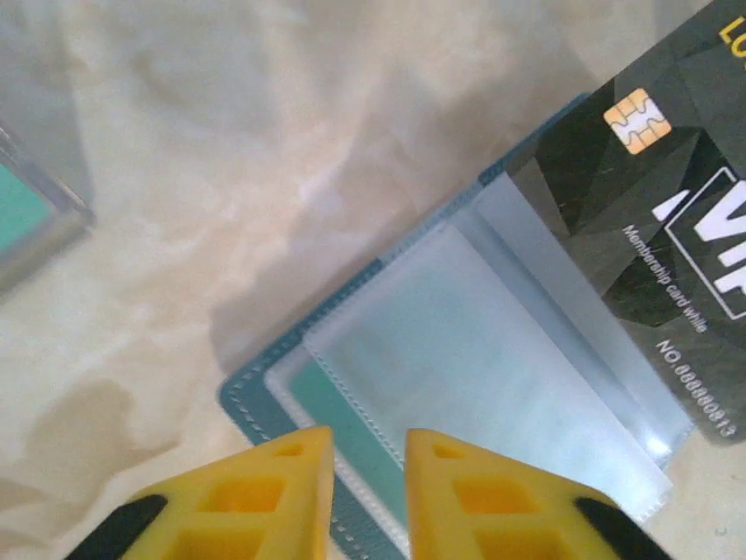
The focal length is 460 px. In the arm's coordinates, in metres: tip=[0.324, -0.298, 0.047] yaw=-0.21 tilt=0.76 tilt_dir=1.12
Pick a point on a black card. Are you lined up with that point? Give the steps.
Black card: pixel (653, 198)
Going straight down, the gripper lands at: (348, 444)
Error right in the image ≈ 0.055 m
Error up in the image ≈ 0.051 m
Image right, in the arm's axes = (cos(yaw), sin(yaw)) = (cos(-0.21), sin(-0.21)) = (0.978, -0.208)
Image up, in the arm's axes = (-sin(yaw), cos(yaw)) = (0.208, 0.978)
Move = error right * image right + error up * image up = 0.055 * (0.978, -0.208) + 0.051 * (0.208, 0.978) = (0.064, 0.038) m
Goal = tip + move = (0.324, -0.298) + (0.064, 0.038) = (0.388, -0.260) m
Length of the move = sqrt(0.064^2 + 0.038^2) = 0.074 m
Lined up (within 0.02 m)? 0.074 >= 0.02, so no
